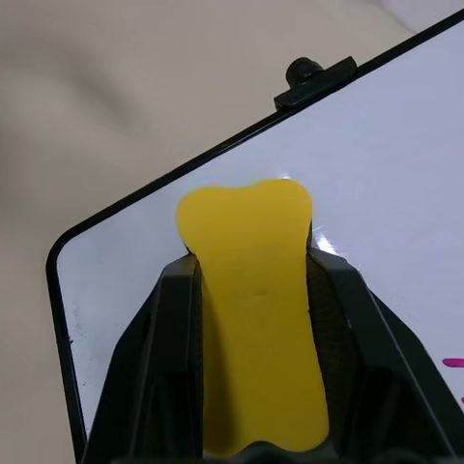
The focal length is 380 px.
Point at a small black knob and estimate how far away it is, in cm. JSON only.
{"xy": [302, 68], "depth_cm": 13.7}
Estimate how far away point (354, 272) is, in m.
0.081
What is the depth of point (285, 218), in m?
0.098
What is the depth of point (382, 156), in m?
0.120
